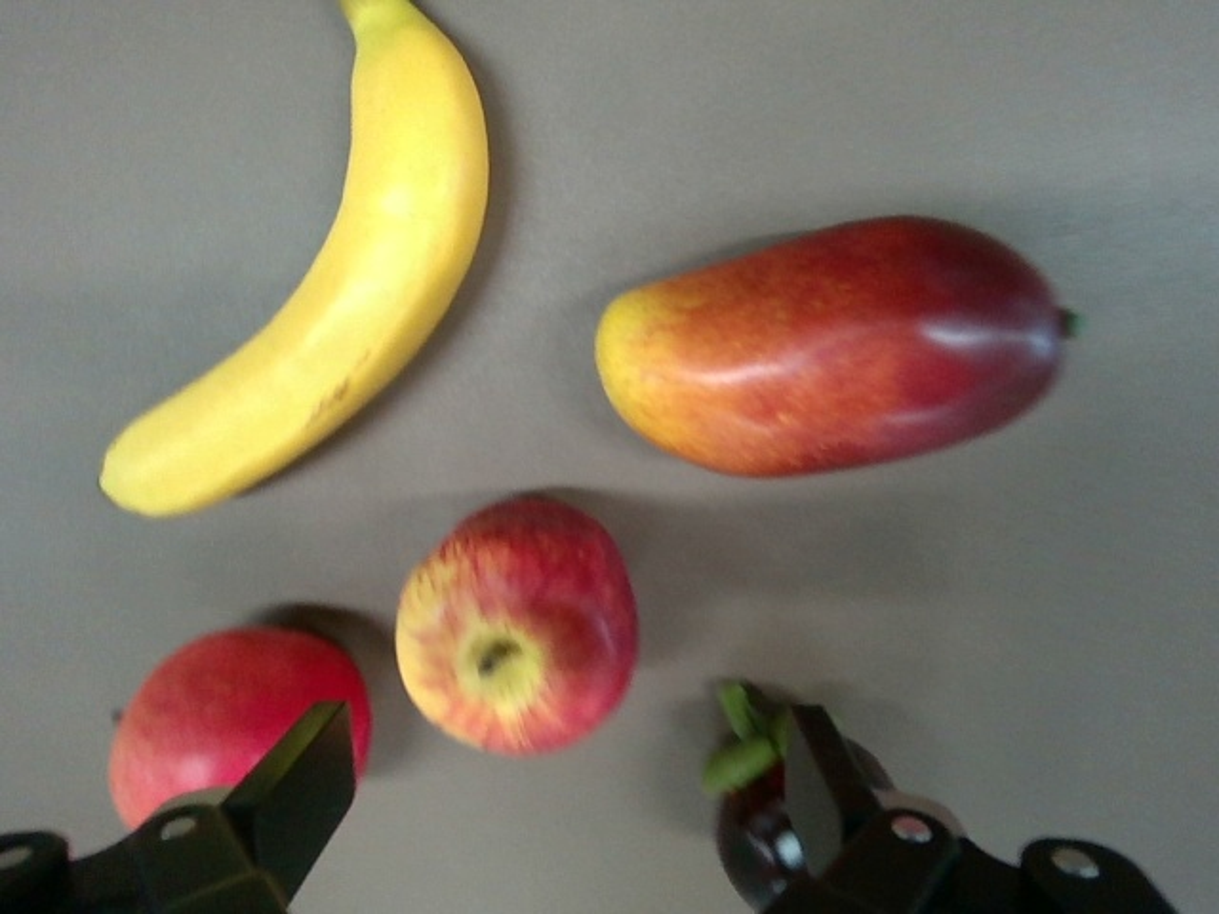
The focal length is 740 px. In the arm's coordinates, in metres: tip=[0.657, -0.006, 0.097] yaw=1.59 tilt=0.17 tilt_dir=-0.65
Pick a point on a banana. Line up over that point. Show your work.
Banana: at (395, 256)
Going straight down, the gripper lands at: (590, 669)
Offset right in the image ~ -0.054 m
Offset up in the image ~ 0.110 m
Image right, in the arm's axes = (cos(yaw), sin(yaw)) = (cos(1.59), sin(1.59)) = (-0.019, 1.000)
Image up, in the arm's axes = (-sin(yaw), cos(yaw)) = (-1.000, -0.019)
Move = offset right * image right + offset up * image up = -0.054 * (-0.019, 1.000) + 0.110 * (-1.000, -0.019) = (-0.109, -0.056) m
Goal = tip + move = (0.657, -0.006) + (-0.109, -0.056) = (0.548, -0.062) m
Length of the move = sqrt((-0.109)**2 + (-0.056)**2) = 0.123 m
Lined up before moving (within 0.02 m)? 0.123 >= 0.02, so no
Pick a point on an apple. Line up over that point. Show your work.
Apple: at (519, 627)
Going straight down, the gripper lands at: (590, 669)
Offset right in the image ~ -0.019 m
Offset up in the image ~ 0.011 m
Image right, in the arm's axes = (cos(yaw), sin(yaw)) = (cos(1.59), sin(1.59)) = (-0.019, 1.000)
Image up, in the arm's axes = (-sin(yaw), cos(yaw)) = (-1.000, -0.019)
Move = offset right * image right + offset up * image up = -0.019 * (-0.019, 1.000) + 0.011 * (-1.000, -0.019) = (-0.011, -0.019) m
Goal = tip + move = (0.657, -0.006) + (-0.011, -0.019) = (0.646, -0.025) m
Length of the move = sqrt((-0.011)**2 + (-0.019)**2) = 0.022 m
Lined up before moving (within 0.02 m)? 0.022 >= 0.02, so no
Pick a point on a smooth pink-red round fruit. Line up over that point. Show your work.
Smooth pink-red round fruit: at (221, 699)
Going straight down, the gripper lands at: (590, 669)
Offset right in the image ~ -0.116 m
Offset up in the image ~ -0.021 m
Image right, in the arm's axes = (cos(yaw), sin(yaw)) = (cos(1.59), sin(1.59)) = (-0.019, 1.000)
Image up, in the arm's axes = (-sin(yaw), cos(yaw)) = (-1.000, -0.019)
Move = offset right * image right + offset up * image up = -0.116 * (-0.019, 1.000) + (-0.021) * (-1.000, -0.019) = (0.023, -0.116) m
Goal = tip + move = (0.657, -0.006) + (0.023, -0.116) = (0.680, -0.122) m
Length of the move = sqrt(0.023**2 + (-0.116)**2) = 0.118 m
Lined up before moving (within 0.02 m)? 0.118 >= 0.02, so no
